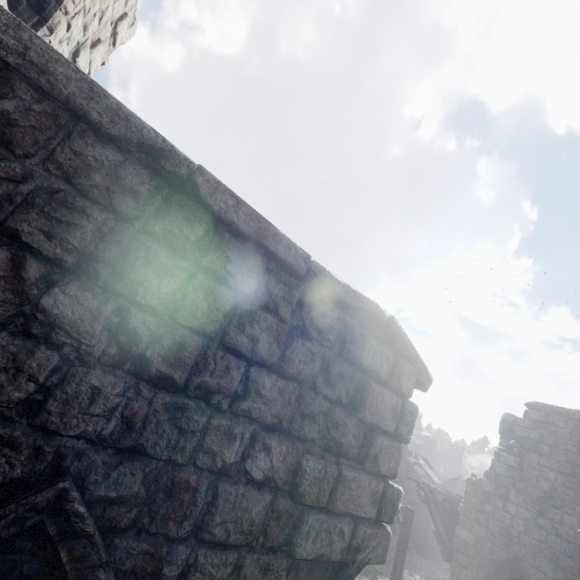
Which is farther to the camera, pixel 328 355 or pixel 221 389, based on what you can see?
pixel 328 355

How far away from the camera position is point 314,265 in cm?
272

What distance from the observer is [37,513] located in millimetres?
1521

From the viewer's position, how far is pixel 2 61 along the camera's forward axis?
1578 millimetres

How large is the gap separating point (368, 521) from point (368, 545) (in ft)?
0.61

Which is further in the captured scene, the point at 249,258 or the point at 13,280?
the point at 249,258

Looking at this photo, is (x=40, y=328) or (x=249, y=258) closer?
(x=40, y=328)

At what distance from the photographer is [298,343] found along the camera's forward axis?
260 cm

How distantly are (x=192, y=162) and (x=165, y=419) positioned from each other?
1.80m

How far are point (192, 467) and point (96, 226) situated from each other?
1711mm

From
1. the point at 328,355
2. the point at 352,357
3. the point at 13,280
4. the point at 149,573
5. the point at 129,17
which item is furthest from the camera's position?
the point at 129,17

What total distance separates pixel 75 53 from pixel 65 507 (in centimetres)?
672

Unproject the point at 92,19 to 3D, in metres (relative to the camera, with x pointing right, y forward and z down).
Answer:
(-3.31, 4.88, -4.55)

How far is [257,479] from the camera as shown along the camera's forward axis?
2.28 meters

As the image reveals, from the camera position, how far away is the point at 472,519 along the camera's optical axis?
11.9 metres

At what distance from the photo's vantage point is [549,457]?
11305mm

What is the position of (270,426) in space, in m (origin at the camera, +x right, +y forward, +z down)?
(-0.16, 2.38, 1.12)

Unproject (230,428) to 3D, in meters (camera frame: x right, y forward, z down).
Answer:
(-0.45, 2.18, 1.04)

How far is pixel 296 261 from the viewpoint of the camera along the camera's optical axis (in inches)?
102

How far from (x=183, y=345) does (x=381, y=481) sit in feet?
8.44

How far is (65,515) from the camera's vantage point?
156cm

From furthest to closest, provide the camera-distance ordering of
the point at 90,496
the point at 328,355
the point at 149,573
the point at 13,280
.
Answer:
the point at 328,355, the point at 149,573, the point at 90,496, the point at 13,280

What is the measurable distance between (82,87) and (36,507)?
236 centimetres
